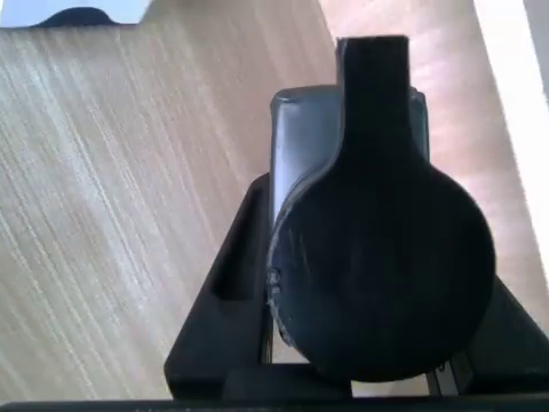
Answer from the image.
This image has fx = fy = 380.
The distance from the camera to point <40, 141> is 28.1 cm.
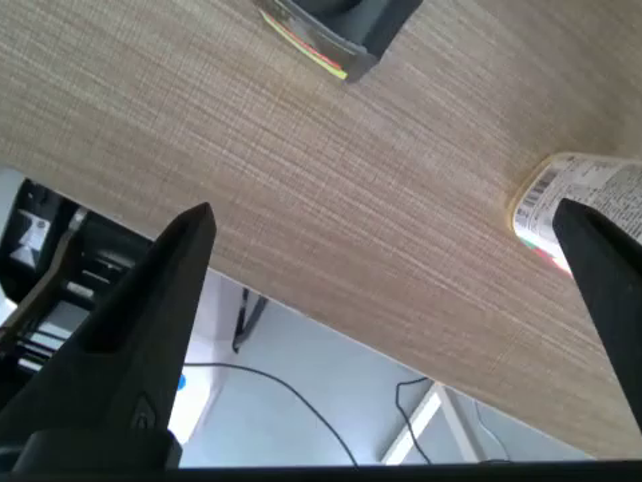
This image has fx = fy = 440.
The distance from the camera to point <599, 208> is 18.2 cm.
